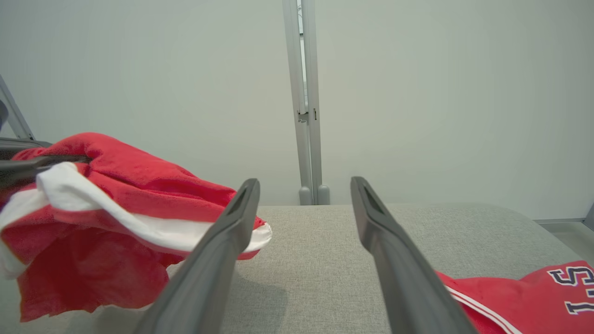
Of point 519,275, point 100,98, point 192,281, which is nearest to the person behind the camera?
point 192,281

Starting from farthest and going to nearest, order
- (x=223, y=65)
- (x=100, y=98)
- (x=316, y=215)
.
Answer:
(x=100, y=98) > (x=223, y=65) > (x=316, y=215)

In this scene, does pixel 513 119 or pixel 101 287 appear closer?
pixel 101 287

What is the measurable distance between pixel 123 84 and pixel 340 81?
66.0 cm

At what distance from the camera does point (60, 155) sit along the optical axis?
0.15 metres

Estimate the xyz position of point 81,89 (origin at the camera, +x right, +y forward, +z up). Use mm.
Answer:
(-692, 703, 247)

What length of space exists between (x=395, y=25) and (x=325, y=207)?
492mm

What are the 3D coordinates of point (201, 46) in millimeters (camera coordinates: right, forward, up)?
(-264, 625, 333)

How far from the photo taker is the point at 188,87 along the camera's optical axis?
2.214 feet

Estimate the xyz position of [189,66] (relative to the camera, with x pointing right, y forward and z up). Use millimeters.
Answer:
(-310, 650, 288)

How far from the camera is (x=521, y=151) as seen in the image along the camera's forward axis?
0.67m

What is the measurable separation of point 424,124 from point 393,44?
242 mm

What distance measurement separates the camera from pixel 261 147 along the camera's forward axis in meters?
0.74

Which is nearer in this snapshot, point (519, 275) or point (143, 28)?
point (519, 275)

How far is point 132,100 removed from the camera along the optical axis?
707 mm

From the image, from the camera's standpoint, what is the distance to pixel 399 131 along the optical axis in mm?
680

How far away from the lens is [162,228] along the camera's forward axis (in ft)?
0.51

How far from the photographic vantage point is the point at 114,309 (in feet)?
0.92

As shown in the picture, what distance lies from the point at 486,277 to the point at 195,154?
2.554 ft

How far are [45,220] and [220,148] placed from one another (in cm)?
63.4

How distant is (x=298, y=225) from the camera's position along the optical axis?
0.41 m

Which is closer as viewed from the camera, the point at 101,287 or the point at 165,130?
the point at 101,287

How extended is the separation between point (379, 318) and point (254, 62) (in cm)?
63.3
